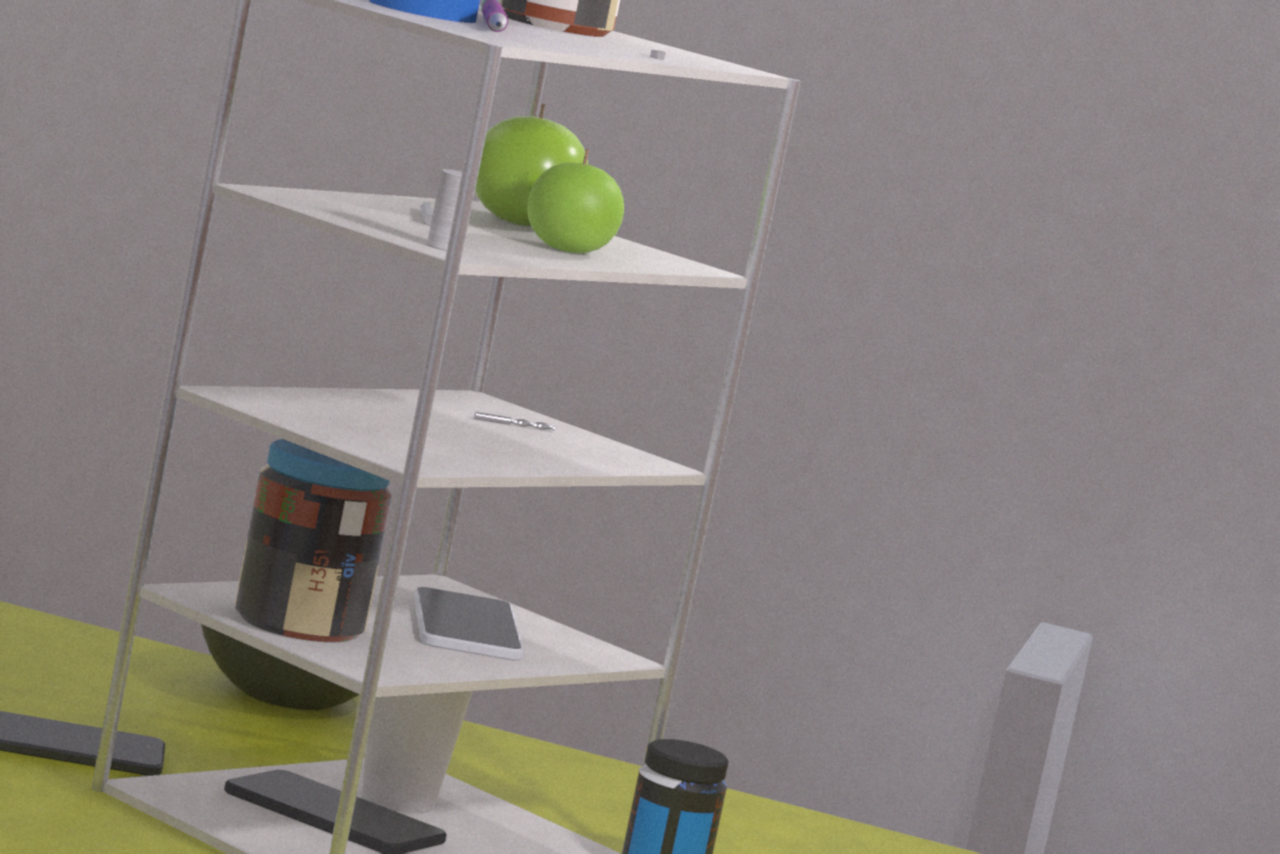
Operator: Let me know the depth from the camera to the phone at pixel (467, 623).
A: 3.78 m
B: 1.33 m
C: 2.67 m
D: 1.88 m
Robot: C
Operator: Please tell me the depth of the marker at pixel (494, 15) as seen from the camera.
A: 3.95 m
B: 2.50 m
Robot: B
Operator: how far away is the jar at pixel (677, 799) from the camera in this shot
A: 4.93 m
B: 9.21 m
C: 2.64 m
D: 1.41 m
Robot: C
